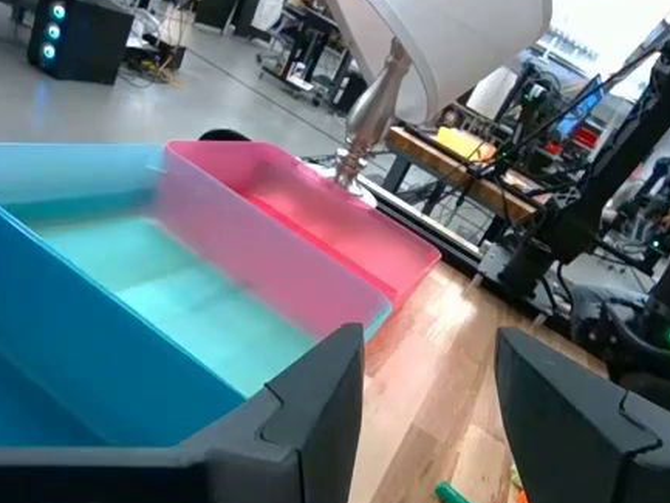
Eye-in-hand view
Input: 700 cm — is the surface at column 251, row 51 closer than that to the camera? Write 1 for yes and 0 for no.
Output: 1
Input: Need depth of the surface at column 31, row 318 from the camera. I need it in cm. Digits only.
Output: 27.4
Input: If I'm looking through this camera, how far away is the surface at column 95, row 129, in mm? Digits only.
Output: 2810
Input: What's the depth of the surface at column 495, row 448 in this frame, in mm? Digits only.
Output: 396
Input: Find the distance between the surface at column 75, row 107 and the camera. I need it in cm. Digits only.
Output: 295.4
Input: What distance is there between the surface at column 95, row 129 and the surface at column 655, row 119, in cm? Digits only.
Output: 281.9
